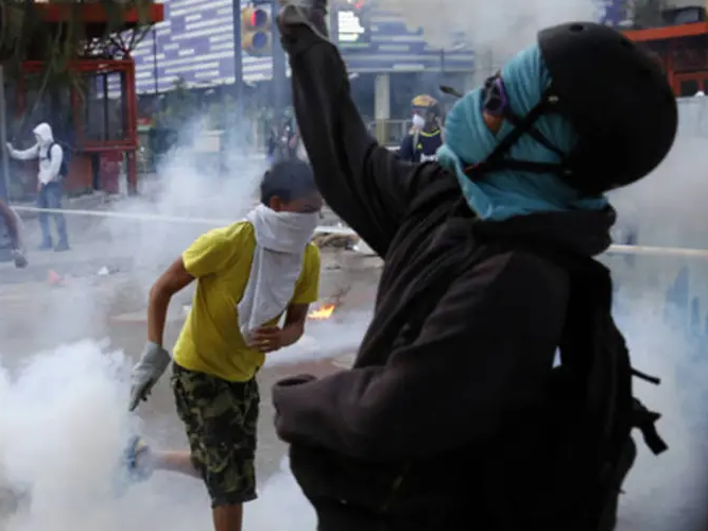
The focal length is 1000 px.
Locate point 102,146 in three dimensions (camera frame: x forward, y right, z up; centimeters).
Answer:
(1656, -416, 197)

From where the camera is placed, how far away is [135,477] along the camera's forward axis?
3.78 meters

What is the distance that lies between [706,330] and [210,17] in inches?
681

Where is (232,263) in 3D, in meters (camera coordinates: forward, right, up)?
(3.13, -0.38, 0.00)

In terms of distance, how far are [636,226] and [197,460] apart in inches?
78.5

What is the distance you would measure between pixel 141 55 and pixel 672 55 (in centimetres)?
1951

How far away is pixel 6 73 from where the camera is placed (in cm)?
1495

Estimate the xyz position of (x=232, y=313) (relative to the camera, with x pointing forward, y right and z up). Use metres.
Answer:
(3.15, -0.38, -0.15)

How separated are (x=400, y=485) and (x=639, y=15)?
2.95 metres

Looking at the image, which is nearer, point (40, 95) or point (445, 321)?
point (445, 321)

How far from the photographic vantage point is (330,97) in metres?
1.77

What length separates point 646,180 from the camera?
11.7 ft

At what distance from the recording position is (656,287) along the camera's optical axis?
4.10 metres

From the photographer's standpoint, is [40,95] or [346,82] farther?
[40,95]

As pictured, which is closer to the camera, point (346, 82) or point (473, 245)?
point (473, 245)

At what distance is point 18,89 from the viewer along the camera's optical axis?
1520 cm

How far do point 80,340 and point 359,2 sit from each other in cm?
315

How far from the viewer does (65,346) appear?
19.0 feet

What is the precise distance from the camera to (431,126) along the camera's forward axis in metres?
9.17

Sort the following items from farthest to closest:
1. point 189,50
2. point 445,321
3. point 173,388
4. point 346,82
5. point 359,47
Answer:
point 189,50, point 359,47, point 173,388, point 346,82, point 445,321

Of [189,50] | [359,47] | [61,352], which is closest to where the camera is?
[61,352]

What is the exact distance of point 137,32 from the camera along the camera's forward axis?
53.8 ft

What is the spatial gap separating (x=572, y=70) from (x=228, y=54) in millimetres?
19782
